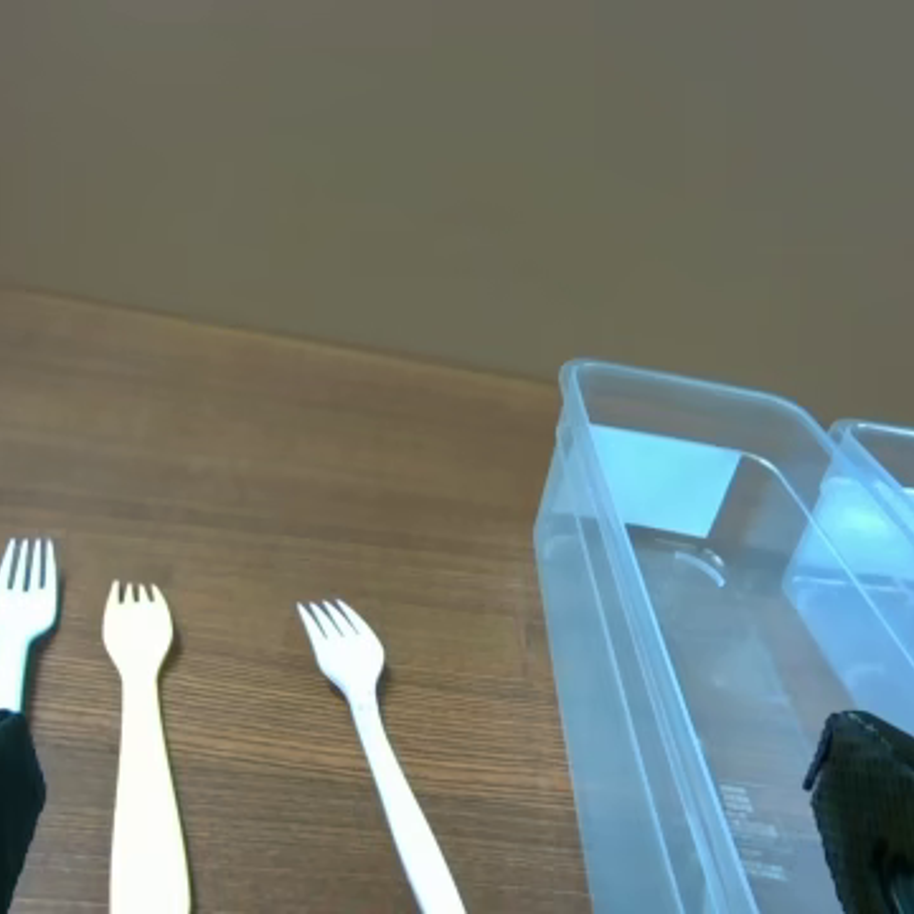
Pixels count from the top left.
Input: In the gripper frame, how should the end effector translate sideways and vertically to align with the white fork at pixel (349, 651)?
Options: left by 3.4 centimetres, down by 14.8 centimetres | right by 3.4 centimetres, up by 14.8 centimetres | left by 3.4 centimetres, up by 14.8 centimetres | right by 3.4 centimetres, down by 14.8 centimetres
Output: left by 3.4 centimetres, down by 14.8 centimetres
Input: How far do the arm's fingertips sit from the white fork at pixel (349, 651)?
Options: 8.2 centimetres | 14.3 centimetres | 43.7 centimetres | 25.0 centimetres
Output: 25.0 centimetres
